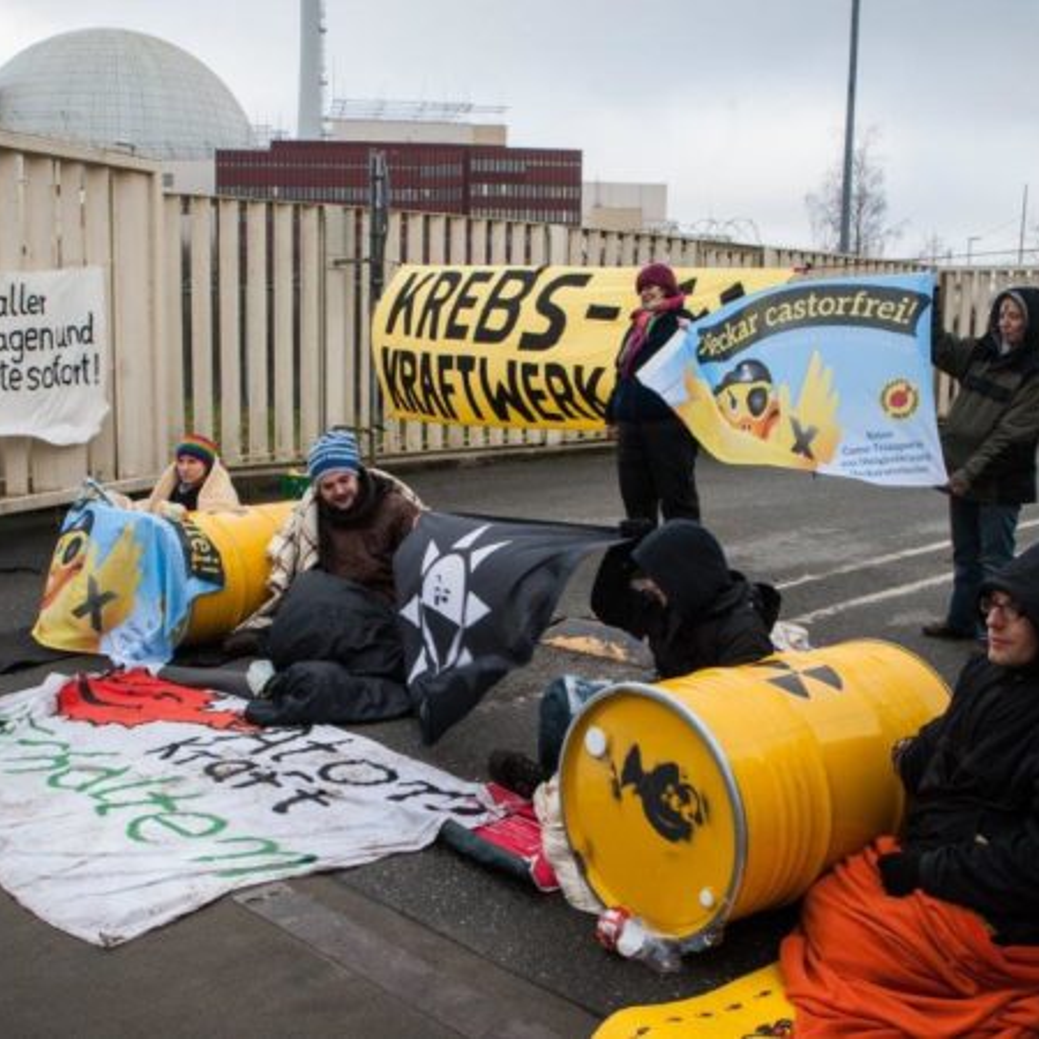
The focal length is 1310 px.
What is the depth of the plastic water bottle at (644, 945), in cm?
361.9
